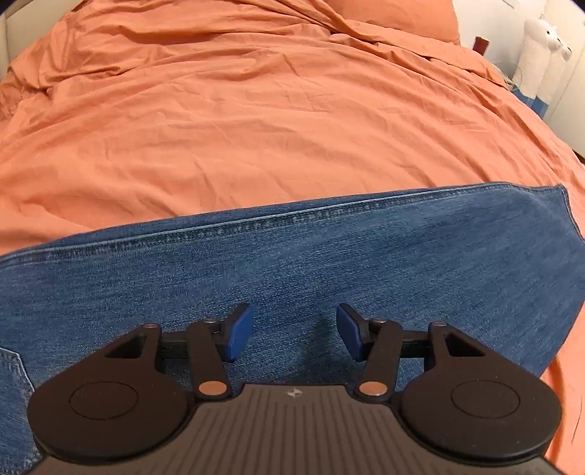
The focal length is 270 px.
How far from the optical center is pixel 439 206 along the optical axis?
0.781 feet

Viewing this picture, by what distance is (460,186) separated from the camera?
0.853 feet

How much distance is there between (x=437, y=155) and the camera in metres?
0.30

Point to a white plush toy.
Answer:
(540, 44)

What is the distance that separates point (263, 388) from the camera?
2.50 inches

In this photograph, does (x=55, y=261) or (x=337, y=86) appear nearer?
(x=55, y=261)

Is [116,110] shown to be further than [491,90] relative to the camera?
No

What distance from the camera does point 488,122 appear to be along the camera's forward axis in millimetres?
379

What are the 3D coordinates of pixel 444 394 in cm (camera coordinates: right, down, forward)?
(3.9, 3.7, 5.4)

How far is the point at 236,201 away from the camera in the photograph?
23.0cm

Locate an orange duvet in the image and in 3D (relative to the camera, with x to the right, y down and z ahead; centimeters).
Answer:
[255, 109], at (-4.2, -17.2, 31.2)

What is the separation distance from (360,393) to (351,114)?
345mm

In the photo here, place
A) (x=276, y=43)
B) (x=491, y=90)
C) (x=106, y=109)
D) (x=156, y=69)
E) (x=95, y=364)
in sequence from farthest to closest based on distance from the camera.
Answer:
(x=491, y=90), (x=276, y=43), (x=156, y=69), (x=106, y=109), (x=95, y=364)

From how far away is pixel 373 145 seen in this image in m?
0.29

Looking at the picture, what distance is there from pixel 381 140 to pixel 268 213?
0.19m

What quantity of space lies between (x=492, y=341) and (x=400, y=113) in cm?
32.2

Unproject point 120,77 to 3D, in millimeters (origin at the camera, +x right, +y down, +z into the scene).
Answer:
(-302, -304, 352)

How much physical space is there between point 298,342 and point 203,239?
0.338 ft

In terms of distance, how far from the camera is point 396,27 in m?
0.61
